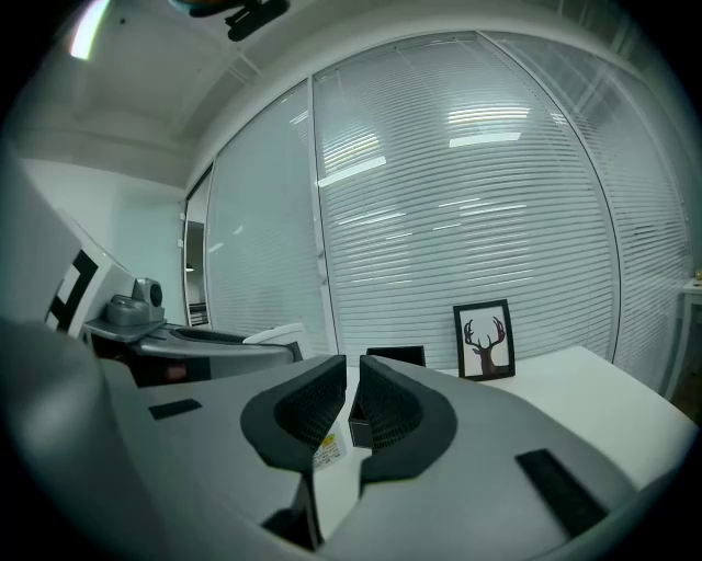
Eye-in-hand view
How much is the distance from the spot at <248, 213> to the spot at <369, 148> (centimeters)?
Somewhere around 70.1 cm.
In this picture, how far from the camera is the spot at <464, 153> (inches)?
Looks like 15.8 in.
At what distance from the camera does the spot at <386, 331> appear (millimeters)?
I'd estimate 524 mm.
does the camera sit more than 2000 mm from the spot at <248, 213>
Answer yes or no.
No.
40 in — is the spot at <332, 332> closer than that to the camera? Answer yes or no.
Yes.
